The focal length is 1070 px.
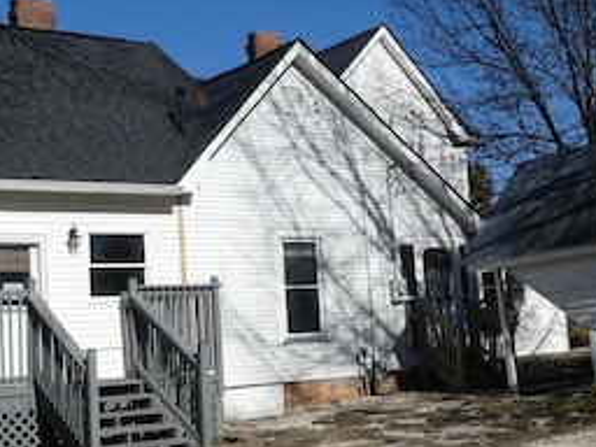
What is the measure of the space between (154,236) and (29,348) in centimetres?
508

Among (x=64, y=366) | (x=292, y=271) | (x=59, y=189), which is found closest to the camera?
(x=64, y=366)

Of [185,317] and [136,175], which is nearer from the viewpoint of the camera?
[185,317]

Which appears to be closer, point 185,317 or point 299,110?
point 185,317

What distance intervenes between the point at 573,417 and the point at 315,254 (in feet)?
22.8

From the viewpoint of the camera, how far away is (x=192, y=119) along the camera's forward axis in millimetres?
20278

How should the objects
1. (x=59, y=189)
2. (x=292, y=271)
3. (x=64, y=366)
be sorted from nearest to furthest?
(x=64, y=366), (x=59, y=189), (x=292, y=271)

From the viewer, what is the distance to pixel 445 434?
13.5m

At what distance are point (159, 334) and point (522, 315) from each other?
11639mm

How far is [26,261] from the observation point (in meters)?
16.8

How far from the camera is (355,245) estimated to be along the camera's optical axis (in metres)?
20.5

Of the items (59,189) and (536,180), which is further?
(536,180)

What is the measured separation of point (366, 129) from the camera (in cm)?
2099

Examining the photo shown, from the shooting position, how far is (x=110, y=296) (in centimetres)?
1752

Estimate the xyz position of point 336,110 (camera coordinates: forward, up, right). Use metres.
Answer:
(20.94, 2.22, 0.76)

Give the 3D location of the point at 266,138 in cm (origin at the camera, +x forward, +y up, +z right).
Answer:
(1975, 158, -58)

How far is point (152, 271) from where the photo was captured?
17.9 meters

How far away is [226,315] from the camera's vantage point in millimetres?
18824

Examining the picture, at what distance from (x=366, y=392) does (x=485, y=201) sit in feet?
45.5

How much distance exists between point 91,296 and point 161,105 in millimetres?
4719

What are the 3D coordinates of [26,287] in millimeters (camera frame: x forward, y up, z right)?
(13626, -811, -3433)

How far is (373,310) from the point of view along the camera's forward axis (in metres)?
20.5

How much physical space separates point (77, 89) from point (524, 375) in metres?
10.3
